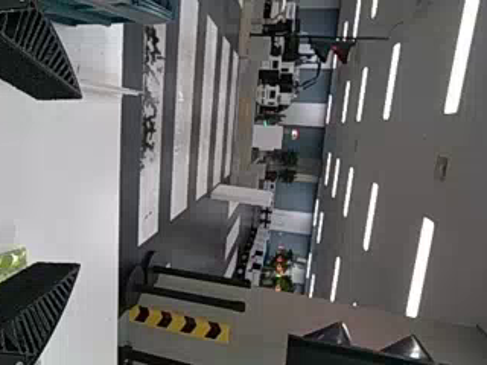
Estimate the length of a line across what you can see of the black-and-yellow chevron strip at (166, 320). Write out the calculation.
True span ≈ 77.5 cm
Opposite edges: (129, 312), (229, 335)
Apparent span = √((229 − 129)² + (335 − 312)²) = 103 px
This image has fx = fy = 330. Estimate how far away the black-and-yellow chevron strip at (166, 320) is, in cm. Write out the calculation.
Distance = focal length × true span / apparent span = 330 × 77.5 / 103 = 248.3 cm
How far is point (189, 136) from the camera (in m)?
3.62
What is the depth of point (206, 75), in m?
4.01
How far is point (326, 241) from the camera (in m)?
10.30
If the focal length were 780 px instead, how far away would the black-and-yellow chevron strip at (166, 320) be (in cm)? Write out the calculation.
Distance = focal length × true span / apparent span = 780 × 77.5 / 103 = 586.9 cm
